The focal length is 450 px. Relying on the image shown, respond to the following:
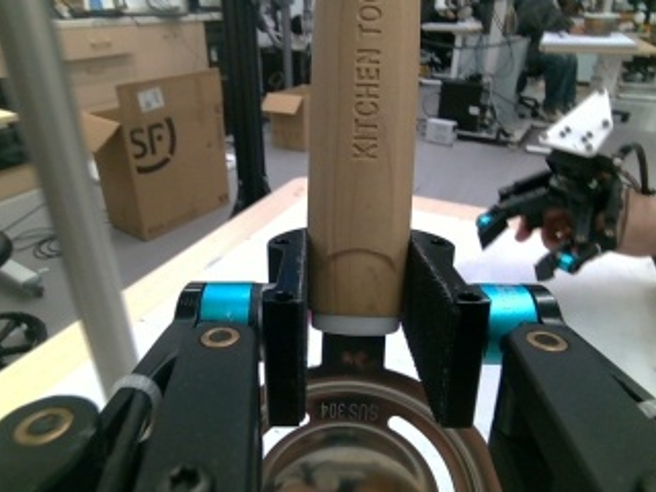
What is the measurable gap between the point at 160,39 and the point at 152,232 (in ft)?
5.858

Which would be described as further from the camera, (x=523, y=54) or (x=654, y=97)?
(x=654, y=97)

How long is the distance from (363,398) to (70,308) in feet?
5.519

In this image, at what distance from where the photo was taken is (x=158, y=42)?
3.011 metres

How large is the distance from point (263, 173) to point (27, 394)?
1255mm

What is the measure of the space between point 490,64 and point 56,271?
3.084 metres

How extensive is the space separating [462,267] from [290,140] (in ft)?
8.513

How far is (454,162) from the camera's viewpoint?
115.19 inches

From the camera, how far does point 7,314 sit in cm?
126.1

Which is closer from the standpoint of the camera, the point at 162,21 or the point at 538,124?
the point at 162,21

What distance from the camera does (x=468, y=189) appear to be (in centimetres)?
252.8

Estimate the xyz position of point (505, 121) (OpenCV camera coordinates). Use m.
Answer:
(1.355, -0.949, 3.439)

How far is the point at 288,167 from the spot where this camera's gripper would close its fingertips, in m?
2.727

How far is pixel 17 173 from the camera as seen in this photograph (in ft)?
7.800

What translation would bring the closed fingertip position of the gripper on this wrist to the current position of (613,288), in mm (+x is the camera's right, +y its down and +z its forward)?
(331, 42, 418)

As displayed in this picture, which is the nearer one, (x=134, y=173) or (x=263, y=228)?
(x=263, y=228)

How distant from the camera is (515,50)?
10.675 ft

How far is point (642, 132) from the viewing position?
3527 mm

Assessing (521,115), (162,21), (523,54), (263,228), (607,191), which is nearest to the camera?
(607,191)

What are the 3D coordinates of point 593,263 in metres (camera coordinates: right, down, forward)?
(0.341, 0.022, 0.580)

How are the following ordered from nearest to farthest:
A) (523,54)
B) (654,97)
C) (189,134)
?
(189,134), (523,54), (654,97)

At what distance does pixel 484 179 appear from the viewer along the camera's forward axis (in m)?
2.659

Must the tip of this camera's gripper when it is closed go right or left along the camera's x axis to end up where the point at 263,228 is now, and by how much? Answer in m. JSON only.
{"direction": "left", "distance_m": 0.102}

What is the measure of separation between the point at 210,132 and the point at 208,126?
1.33 inches

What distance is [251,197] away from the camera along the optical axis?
5.110 ft

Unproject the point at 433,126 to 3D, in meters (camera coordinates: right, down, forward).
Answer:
(0.768, -0.875, 3.269)

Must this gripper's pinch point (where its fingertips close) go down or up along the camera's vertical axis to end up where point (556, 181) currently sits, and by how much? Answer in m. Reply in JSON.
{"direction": "up", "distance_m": 0.072}
